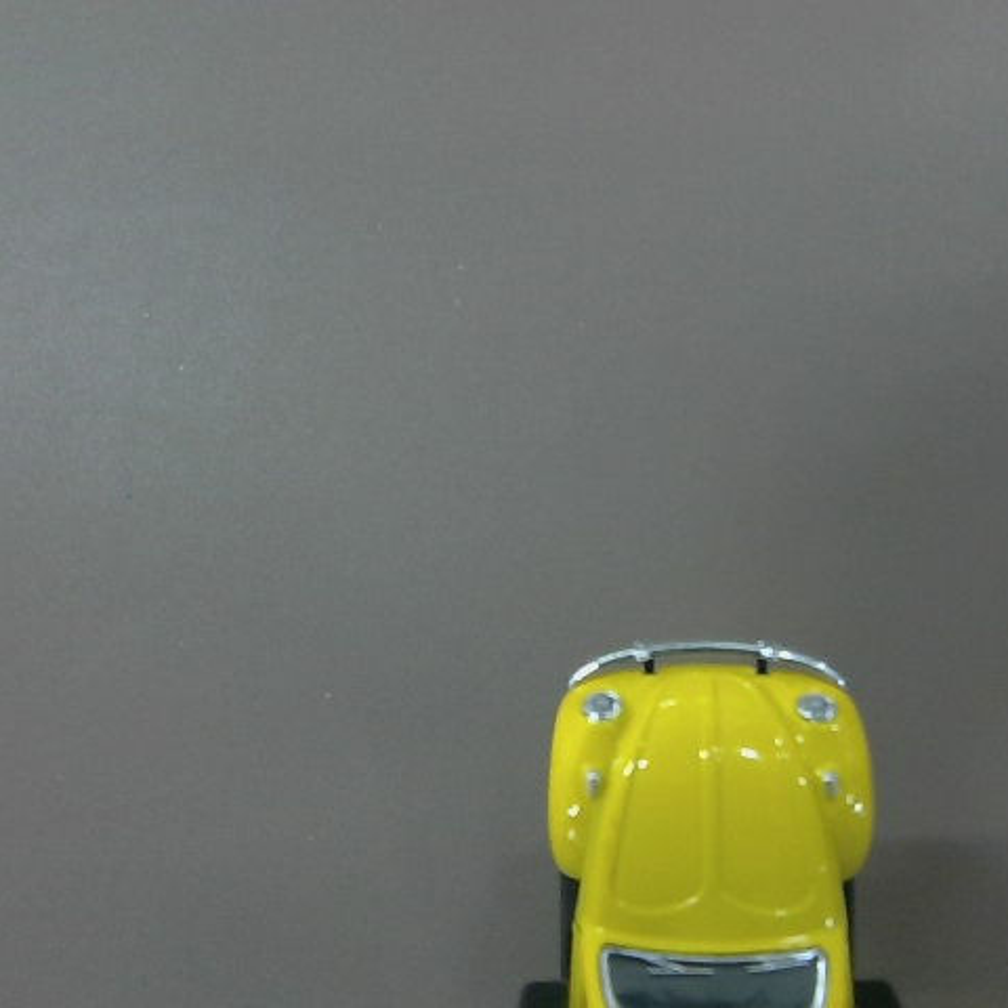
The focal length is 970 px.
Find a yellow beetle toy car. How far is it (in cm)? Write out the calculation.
Pixel: (708, 778)
Opposite edges: (549, 824), (872, 824)
Apparent size = 872 − 549 = 323 px
Actual size ≈ 4.6 cm
Distance = focal length × actual size ÷ apparent size = 970 × 4.6 ÷ 323 = 13.8 cm
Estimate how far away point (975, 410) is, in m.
0.231
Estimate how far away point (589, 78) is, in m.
0.252
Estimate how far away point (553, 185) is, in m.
0.246
